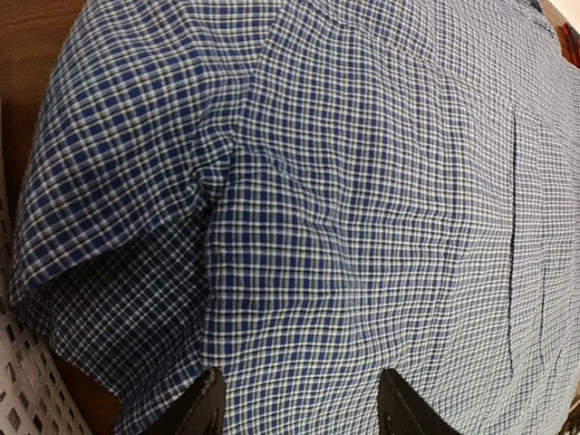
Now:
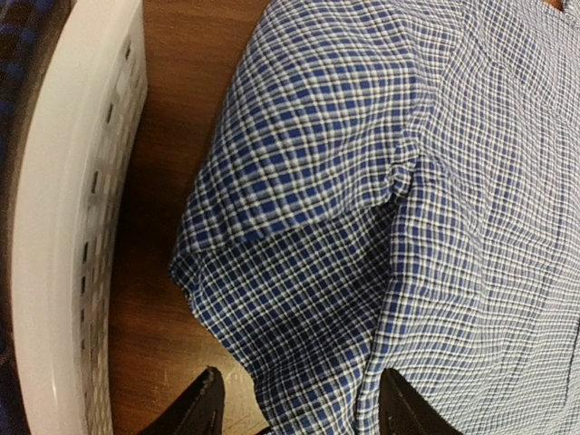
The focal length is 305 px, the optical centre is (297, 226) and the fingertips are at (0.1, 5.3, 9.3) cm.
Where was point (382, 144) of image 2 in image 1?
[177, 150]
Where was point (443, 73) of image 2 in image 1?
[264, 51]
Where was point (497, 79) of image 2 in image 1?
[349, 41]
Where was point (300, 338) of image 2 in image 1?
[153, 363]
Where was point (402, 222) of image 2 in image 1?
[213, 230]
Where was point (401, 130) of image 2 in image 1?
[195, 130]
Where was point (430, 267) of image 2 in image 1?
[252, 275]
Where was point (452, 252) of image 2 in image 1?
[285, 252]
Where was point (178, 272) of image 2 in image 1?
[34, 322]
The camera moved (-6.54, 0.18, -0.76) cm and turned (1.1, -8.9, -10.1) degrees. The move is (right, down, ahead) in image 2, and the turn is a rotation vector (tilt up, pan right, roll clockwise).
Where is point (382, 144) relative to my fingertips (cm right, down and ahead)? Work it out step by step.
Same point in image 1: (177, 150)
Lens distortion: too large to triangulate
Depth ≈ 13.4 cm
Right of the camera ≈ 3.9 cm
Down from the camera ≈ -3.8 cm
Offset = (right, down, depth) - fingertips = (3.9, -3.8, 13.4) - (0.1, 5.3, 9.3) = (3.8, -9.1, 4.1) cm
Between the fingers? no
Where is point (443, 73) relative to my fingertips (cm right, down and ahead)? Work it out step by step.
Same point in image 1: (264, 51)
Lens distortion: too large to triangulate
Depth ≈ 15.1 cm
Right of the camera ≈ 8.6 cm
Down from the camera ≈ -9.0 cm
Offset = (right, down, depth) - fingertips = (8.6, -9.0, 15.1) - (0.1, 5.3, 9.3) = (8.5, -14.3, 5.8) cm
Between the fingers? no
